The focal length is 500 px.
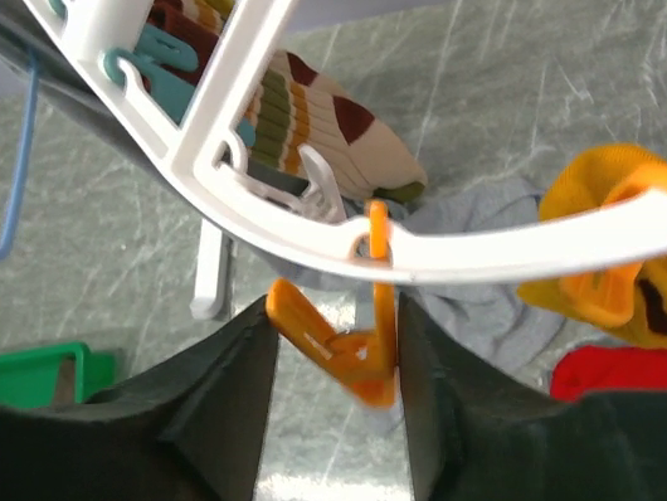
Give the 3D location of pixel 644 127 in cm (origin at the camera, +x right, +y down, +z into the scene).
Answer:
(29.8, -11.7, 45.7)

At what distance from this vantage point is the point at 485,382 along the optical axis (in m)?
0.08

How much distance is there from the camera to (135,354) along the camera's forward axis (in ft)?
2.07

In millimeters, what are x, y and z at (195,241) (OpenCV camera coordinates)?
(-173, -12, 631)

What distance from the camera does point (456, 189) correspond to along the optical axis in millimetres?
515

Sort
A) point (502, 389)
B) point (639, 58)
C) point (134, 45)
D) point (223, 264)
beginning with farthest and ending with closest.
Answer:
1. point (223, 264)
2. point (639, 58)
3. point (134, 45)
4. point (502, 389)

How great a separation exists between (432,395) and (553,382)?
1.261 ft

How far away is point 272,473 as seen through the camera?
1.739 feet

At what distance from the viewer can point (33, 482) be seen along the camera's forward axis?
42mm

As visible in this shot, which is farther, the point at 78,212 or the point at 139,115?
the point at 78,212

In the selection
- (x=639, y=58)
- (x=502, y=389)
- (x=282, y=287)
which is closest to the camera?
(x=502, y=389)

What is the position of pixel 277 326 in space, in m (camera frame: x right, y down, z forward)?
(-0.015, 0.020, 0.133)

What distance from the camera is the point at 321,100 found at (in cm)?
37.7

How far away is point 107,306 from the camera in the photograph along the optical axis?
26.15 inches

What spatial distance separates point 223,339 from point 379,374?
5.2 centimetres

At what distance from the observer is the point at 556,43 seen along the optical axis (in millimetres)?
505

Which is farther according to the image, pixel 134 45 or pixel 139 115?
pixel 134 45

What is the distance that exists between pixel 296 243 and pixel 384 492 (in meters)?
0.44

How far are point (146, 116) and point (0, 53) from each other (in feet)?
0.51

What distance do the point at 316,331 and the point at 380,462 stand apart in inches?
15.81

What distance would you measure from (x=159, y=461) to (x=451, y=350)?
0.193 feet

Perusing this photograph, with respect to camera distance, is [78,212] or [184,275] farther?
[78,212]

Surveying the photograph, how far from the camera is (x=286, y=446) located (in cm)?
53.0
